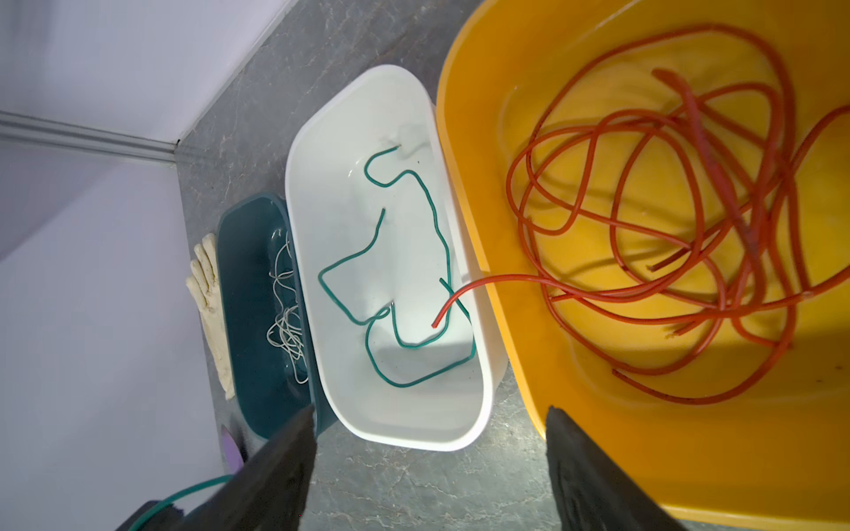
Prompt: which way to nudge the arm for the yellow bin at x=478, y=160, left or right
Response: right

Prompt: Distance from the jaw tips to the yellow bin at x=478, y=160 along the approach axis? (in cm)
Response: roughly 13.4 centimetres

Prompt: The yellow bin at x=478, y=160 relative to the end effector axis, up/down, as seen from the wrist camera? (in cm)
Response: up: 5.2 centimetres

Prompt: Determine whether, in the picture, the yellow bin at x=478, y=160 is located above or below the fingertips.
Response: above

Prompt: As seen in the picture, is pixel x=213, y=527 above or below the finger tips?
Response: below

